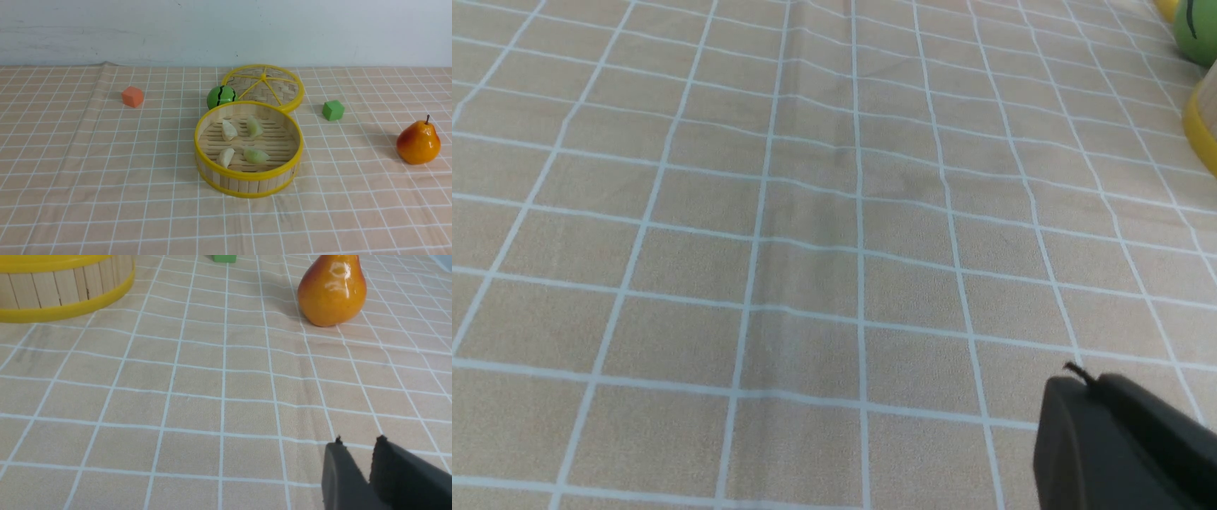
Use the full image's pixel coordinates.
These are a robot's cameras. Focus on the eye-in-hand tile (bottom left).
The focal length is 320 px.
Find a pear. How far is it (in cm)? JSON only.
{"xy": [331, 290], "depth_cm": 36.8}
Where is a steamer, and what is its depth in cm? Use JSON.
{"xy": [63, 294], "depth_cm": 32.6}
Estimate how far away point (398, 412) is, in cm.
31.1
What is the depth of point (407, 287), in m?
0.540
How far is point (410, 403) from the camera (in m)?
0.323
